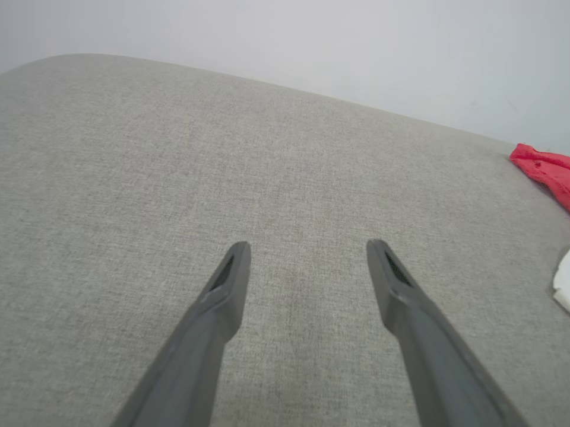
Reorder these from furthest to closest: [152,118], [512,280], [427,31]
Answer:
[427,31] → [152,118] → [512,280]

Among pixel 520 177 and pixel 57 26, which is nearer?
pixel 520 177

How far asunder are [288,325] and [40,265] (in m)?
0.130

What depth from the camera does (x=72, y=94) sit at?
11.12 inches

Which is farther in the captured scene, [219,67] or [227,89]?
[219,67]

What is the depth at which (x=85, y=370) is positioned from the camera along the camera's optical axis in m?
0.130

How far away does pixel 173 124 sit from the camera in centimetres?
26.3

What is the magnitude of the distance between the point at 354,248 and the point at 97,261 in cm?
14.7

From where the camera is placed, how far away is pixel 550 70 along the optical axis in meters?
0.466

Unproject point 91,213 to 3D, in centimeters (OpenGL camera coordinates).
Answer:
(-11.5, 0.0, -18.3)

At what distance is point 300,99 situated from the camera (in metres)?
0.344

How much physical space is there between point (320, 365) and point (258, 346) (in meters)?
0.032

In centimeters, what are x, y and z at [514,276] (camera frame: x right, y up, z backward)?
(16.2, -4.5, -19.2)

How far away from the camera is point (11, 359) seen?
12.8 centimetres

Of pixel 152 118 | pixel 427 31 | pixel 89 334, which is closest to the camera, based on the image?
pixel 89 334

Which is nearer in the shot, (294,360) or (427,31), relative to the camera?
(294,360)

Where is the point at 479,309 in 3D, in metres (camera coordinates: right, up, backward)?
(0.121, -0.060, -0.172)

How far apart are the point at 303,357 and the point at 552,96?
0.680 m

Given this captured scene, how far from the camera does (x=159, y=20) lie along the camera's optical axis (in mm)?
459

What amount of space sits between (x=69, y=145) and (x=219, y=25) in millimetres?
343

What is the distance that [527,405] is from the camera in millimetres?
142

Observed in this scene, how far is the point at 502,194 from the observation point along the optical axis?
25.9cm

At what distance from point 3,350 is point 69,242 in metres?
0.057
